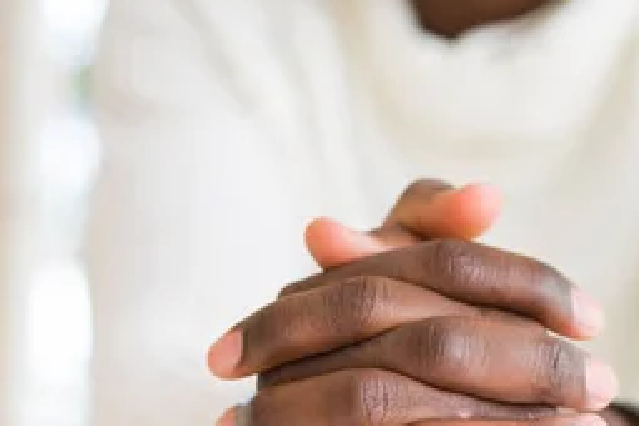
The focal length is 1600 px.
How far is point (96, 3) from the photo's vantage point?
12.1ft

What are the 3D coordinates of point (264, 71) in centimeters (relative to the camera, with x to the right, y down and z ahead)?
(-4, -10, 113)

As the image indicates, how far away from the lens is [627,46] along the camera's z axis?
114 centimetres

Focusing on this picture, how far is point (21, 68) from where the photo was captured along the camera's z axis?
3.68 m

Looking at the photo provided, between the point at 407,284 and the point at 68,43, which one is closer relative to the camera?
the point at 407,284

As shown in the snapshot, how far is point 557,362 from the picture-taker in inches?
24.5

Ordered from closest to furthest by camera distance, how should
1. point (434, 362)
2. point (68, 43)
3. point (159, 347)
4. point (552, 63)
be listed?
point (434, 362)
point (159, 347)
point (552, 63)
point (68, 43)

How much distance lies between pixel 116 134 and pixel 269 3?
0.15 meters

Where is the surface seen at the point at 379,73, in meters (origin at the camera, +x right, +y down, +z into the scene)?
(0.04, -0.10, 1.15)

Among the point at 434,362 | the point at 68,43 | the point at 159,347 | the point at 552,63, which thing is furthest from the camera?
the point at 68,43

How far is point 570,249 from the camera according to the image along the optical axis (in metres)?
1.11

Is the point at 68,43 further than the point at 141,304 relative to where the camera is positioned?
Yes

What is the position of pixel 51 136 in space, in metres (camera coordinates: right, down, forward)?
(-0.61, -0.18, 3.73)

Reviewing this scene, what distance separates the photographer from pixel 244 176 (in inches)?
41.3

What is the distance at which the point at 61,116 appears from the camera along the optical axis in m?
3.74

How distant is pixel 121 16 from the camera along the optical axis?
1.18 m

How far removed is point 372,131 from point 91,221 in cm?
22

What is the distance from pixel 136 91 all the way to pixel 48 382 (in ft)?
8.40

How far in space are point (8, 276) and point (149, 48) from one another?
101 inches

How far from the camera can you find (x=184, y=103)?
3.56ft

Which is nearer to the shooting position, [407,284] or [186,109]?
[407,284]

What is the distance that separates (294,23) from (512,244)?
0.74 feet

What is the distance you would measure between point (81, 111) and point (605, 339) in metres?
2.75
